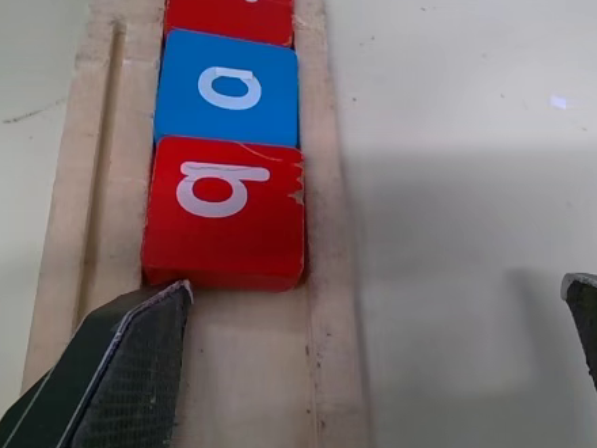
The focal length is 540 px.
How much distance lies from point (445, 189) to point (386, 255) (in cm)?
2.7

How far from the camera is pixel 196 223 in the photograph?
10.5cm

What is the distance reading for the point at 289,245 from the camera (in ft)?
0.35

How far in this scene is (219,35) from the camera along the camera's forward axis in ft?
0.44

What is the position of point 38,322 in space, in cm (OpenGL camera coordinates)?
(-4.8, -1.8, -9.7)

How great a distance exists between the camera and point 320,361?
0.348 feet

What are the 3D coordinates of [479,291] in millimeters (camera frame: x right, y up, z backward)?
(42, -16, -123)

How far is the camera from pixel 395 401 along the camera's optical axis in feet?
0.35

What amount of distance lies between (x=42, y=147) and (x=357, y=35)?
89 mm

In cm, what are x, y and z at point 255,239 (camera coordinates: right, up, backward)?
(-0.8, -0.3, -10.6)

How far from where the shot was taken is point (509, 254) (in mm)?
129

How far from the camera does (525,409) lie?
4.33 inches

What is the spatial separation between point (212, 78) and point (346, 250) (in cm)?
5.0

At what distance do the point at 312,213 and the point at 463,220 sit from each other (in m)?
0.04

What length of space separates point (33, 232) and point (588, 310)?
107mm

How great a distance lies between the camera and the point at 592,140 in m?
0.15

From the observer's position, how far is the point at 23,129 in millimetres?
118

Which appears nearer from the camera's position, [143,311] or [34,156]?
[143,311]

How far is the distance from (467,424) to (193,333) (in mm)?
58

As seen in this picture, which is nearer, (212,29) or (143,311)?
(143,311)

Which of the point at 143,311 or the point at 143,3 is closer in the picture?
the point at 143,311
